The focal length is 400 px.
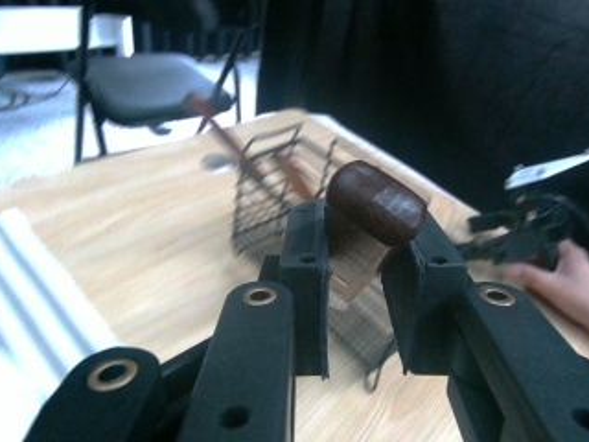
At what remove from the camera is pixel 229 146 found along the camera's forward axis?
346 millimetres

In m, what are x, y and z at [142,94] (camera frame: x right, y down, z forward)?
(-0.398, -0.332, 1.074)

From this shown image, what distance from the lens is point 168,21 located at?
1133 millimetres

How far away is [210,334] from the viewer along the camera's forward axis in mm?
366

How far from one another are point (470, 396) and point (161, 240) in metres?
0.417

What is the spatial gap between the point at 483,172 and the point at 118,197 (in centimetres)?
124.2

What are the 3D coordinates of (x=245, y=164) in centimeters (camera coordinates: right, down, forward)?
(-4.3, -5.0, 35.7)

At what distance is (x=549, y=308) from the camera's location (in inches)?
17.93

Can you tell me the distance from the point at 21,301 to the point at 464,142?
136.8cm

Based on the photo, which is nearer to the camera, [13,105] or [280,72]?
[280,72]

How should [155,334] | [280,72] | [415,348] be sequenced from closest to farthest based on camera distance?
1. [415,348]
2. [155,334]
3. [280,72]

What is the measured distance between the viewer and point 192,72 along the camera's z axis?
4.132 ft

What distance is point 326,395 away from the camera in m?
0.336

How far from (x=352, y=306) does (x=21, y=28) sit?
2.271 meters

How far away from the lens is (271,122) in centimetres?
71.4

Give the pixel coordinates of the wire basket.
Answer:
(273,188)

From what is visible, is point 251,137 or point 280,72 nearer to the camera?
point 251,137

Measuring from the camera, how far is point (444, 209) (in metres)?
0.590
